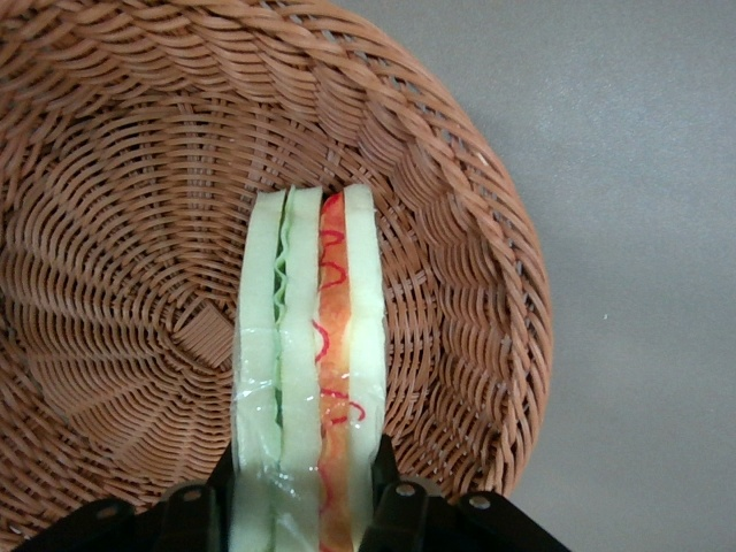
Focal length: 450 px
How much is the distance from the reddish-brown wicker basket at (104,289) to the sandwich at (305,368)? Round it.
13 cm

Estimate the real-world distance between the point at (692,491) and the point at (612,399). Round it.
8 cm

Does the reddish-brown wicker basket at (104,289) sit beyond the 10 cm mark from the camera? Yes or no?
yes

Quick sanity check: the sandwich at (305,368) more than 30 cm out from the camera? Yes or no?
no

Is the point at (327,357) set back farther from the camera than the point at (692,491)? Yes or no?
no

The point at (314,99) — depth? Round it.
17 cm

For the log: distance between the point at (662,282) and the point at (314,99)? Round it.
18 cm

